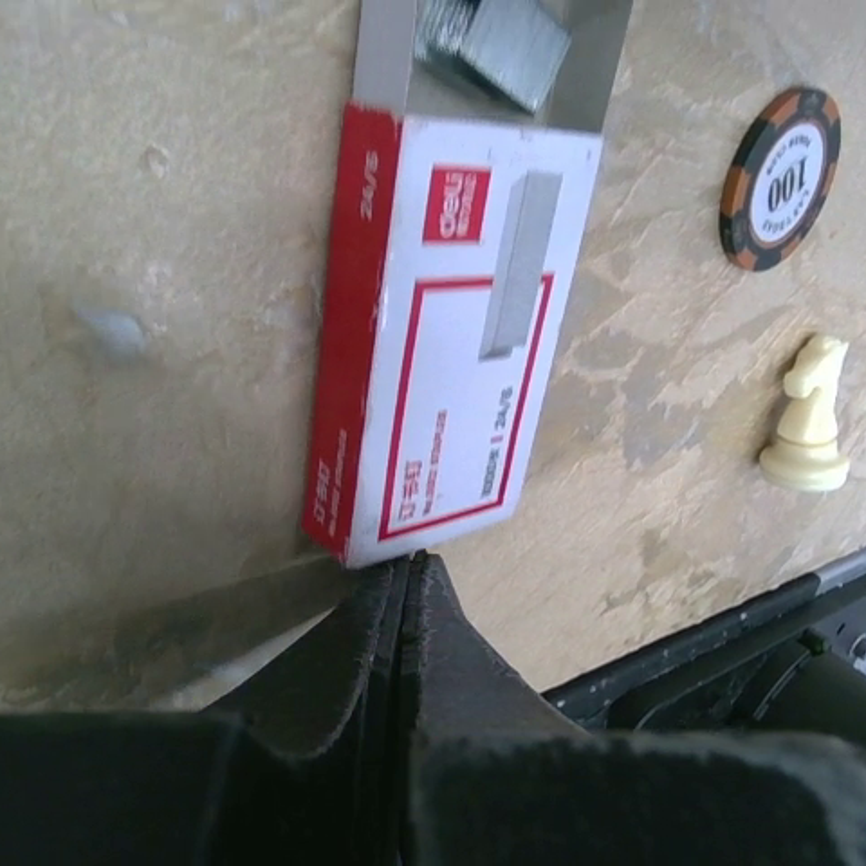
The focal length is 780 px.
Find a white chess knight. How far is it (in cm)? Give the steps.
Position in the image: (801, 460)
Edge pixels: (804, 347), (804, 489)
Size in pixels = 489 - 347 = 142 px
True size ≈ 4.0 cm
Depth = focal length · true size / size in pixels = 780 · 4.0 / 142 = 22.0 cm
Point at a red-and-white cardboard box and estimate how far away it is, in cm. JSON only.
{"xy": [468, 175], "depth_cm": 10.4}
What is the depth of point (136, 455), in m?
0.107
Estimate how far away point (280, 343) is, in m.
0.114
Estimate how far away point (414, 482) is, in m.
0.123
